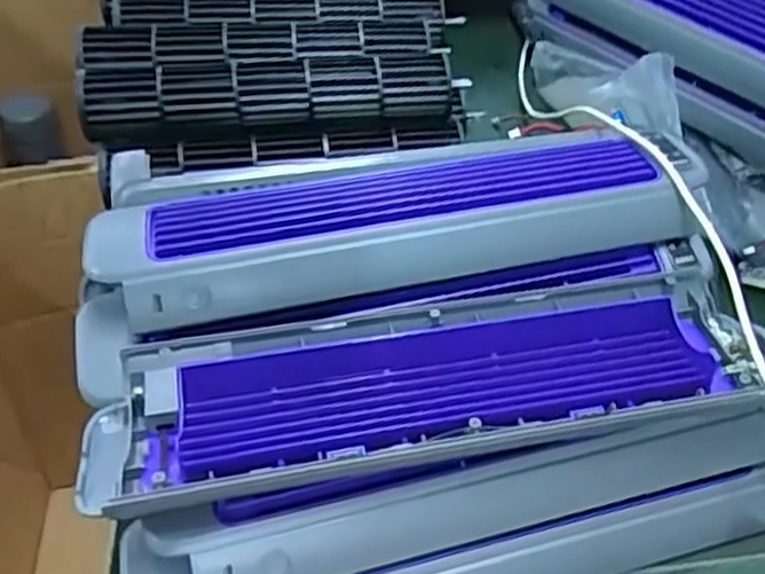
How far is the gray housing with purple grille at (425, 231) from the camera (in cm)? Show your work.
Endpoints: (86, 275), (659, 172)
Real size ≈ 28.3 cm
Size in the image = √((659 - 86)² + (275 - 172)²) = 582 px
Focal length ≈ 820 px
Distance = focal length · real size / size in the image = 820 · 28.3 / 582 = 39.9 cm
